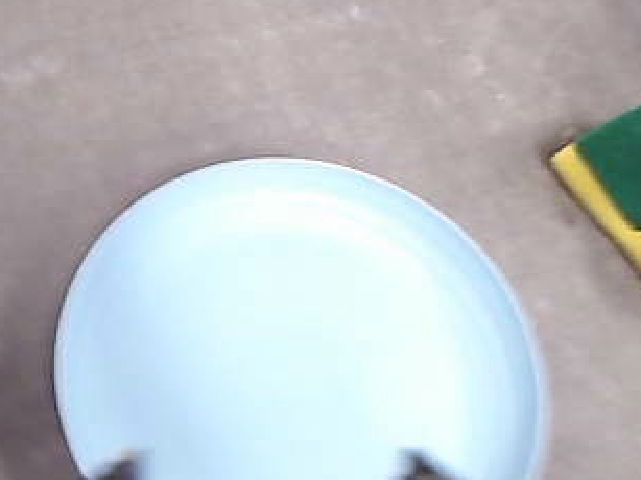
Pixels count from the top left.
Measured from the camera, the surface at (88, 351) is 37.7 centimetres away.
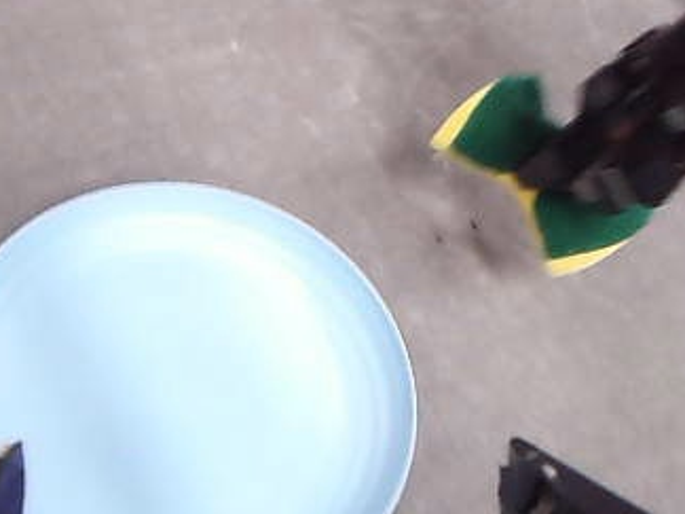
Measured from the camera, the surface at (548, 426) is 47.5 centimetres away.
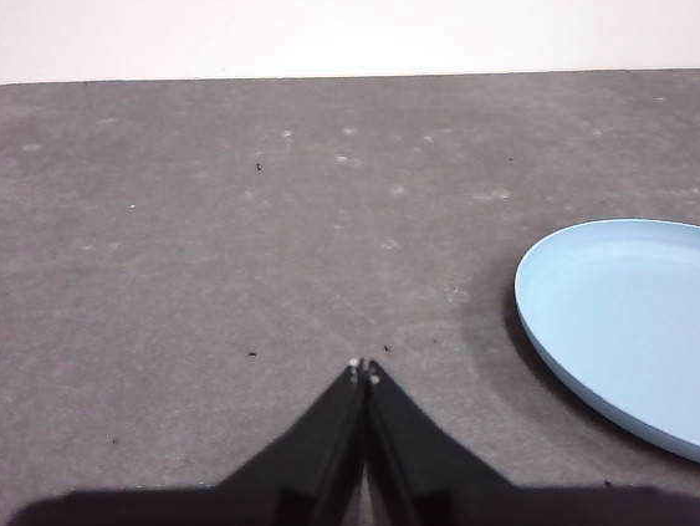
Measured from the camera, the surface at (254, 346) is 31.1 centimetres away.
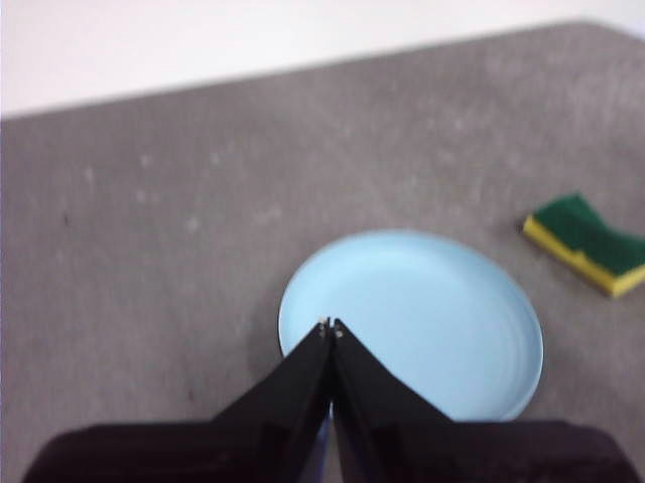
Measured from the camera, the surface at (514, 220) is 49.3 centimetres away.
